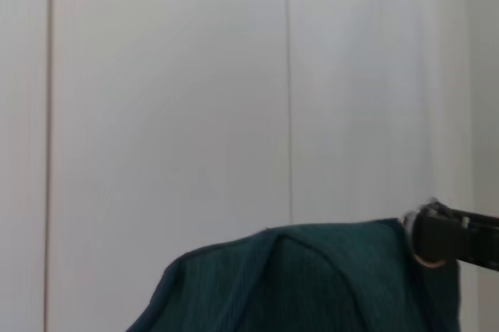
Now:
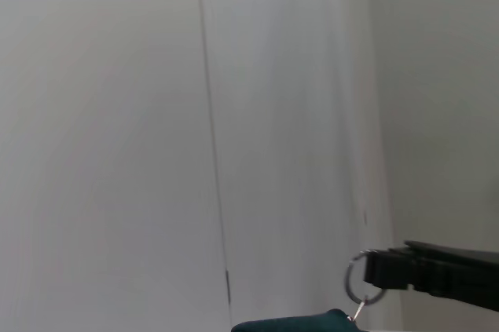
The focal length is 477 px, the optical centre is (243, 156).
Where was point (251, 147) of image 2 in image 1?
[327, 133]
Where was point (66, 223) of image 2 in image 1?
[156, 165]
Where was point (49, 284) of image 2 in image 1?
[139, 212]
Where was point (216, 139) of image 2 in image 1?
[293, 118]
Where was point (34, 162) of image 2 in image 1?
[136, 110]
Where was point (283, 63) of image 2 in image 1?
[368, 58]
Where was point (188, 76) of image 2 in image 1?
[273, 57]
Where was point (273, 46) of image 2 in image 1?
[359, 40]
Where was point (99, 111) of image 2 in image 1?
[192, 77]
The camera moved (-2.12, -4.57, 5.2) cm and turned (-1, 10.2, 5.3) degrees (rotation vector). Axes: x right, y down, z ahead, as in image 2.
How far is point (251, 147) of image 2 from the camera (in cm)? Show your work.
Match in image 1: (327, 133)
Lens distortion: small
Without the rotation = (327, 133) rotated by (1, -10.2, -5.3) degrees = (239, 121)
Parallax in y = 121 - 147 = -26 px
Pixels from centre = 121 - 156 = -35 px
Depth = (focal length * move down - pixels from centre * move ahead) / parallax = (477 * (-4.57) - (-35) * 5.2) / (-26) = (-2179.89 - (-182)) / (-26) = -1997.89 / (-26) = 76.8 cm
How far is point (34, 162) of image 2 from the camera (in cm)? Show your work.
Match in image 1: (136, 110)
Lens distortion: small
Without the rotation = (136, 110) rotated by (1, -10.2, -5.3) degrees = (37, 113)
Parallax in y = 113 - 162 = -49 px
Pixels from centre = 113 - 156 = -43 px
Depth = (focal length * move down - pixels from centre * move ahead) / parallax = (477 * (-4.57) - (-43) * 5.2) / (-49) = (-2179.89 - (-223.6)) / (-49) = -1956.29 / (-49) = 39.9 cm
